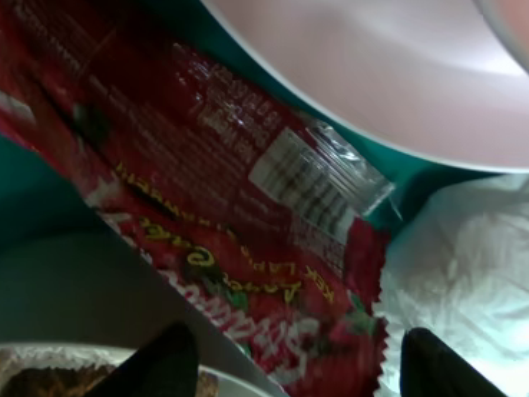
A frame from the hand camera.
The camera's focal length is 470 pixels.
Q: Which way, left or right, should the white tissue seen at (518, 257) be pushed, as seen from the camera, to bring it to the middle of the picture? Answer in JSON.
A: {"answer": "left"}
Q: With respect to the white tissue seen at (518, 257), does a rightward slide of the gripper in the camera image move it toward it or away from it? Answer in JSON.
A: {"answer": "toward it"}
